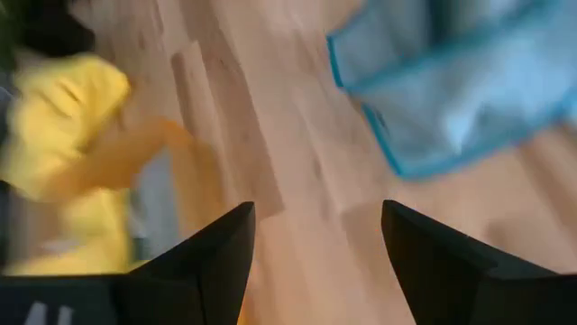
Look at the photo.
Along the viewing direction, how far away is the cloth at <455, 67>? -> Around 22.7 centimeters
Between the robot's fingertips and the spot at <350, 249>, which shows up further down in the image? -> The spot at <350, 249>
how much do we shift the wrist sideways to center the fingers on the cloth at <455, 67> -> 11.7 centimeters to the right
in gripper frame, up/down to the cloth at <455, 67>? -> 4.7 centimeters up
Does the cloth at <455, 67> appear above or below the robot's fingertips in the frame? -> Above
